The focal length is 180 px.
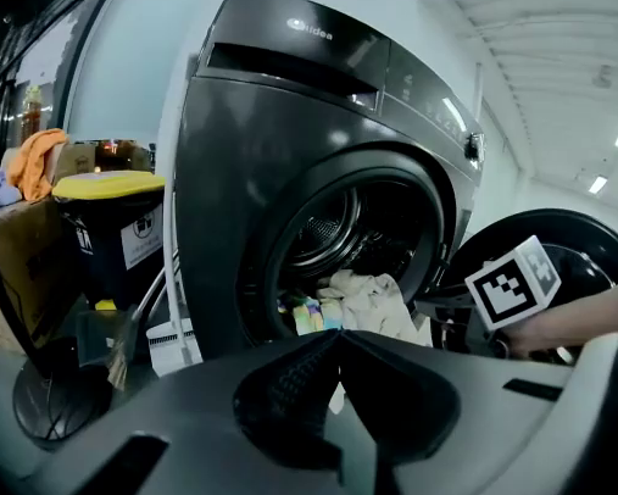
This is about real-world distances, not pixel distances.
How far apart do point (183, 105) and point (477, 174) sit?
541 mm

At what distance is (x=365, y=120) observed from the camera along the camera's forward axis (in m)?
0.179

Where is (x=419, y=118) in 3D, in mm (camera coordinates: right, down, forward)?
(151, -182, 195)

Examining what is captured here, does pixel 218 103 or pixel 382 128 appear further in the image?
pixel 382 128

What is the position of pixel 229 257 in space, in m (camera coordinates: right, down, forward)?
(-0.090, 0.012, 0.206)

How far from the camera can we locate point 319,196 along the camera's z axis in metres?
0.218

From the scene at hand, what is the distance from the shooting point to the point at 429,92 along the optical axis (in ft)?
0.600

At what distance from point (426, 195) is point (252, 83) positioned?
31.6cm

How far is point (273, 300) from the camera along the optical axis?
26.4 centimetres

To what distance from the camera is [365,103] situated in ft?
0.561

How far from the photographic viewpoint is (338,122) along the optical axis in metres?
0.174

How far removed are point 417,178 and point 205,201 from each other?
30.2cm

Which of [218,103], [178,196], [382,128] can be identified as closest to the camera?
[218,103]

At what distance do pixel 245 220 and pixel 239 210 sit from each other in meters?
0.012

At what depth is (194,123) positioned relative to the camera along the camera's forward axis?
5.56 inches

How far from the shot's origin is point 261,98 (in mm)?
147

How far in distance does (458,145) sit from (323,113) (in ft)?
0.894

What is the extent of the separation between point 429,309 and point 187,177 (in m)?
0.337

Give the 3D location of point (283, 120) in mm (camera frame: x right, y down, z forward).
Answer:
(-28, -126, 161)

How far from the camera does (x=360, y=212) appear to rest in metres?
0.753

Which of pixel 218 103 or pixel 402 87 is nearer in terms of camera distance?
pixel 218 103

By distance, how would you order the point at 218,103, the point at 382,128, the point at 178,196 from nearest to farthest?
the point at 218,103 < the point at 178,196 < the point at 382,128
